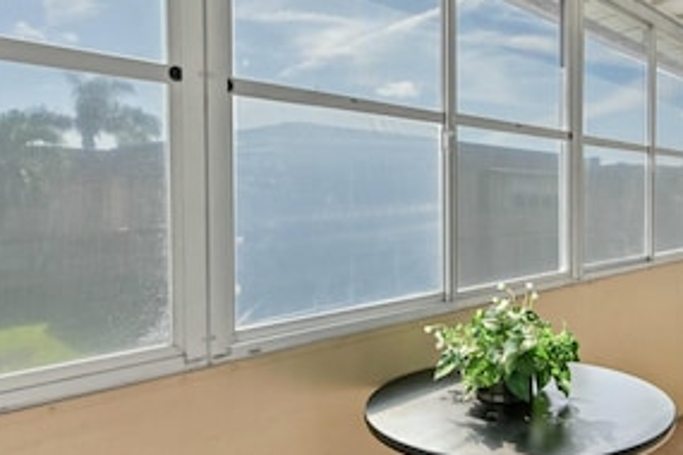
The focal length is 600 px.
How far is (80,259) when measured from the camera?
1.42 m

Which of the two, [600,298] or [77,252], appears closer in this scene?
[77,252]

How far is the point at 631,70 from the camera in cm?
303

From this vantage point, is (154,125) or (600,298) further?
(600,298)

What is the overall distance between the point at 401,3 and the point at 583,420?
4.56 ft

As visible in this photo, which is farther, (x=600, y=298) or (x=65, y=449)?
(x=600, y=298)

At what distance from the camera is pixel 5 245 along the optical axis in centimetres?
134

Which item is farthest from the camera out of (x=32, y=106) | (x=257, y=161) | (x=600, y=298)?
(x=600, y=298)

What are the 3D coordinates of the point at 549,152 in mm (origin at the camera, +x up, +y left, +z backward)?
(336, -937, -2509)

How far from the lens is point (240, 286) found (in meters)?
1.64

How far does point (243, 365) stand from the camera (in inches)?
63.0

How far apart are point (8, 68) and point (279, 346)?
2.79 ft

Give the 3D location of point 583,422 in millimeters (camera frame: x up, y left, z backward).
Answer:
(-485, -609, -1408)

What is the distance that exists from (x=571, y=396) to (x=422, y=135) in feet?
3.15

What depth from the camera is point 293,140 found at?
172 cm

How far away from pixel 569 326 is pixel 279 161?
5.10 ft

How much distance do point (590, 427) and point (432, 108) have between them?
1.14 metres

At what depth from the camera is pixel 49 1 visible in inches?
54.0

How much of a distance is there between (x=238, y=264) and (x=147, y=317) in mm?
245

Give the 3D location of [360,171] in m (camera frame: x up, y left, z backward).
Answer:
(0.18, -0.08, -1.87)

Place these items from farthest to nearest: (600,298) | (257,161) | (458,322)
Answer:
(600,298) → (458,322) → (257,161)

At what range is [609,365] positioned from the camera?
2.78 metres

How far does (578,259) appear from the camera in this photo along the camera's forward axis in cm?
259
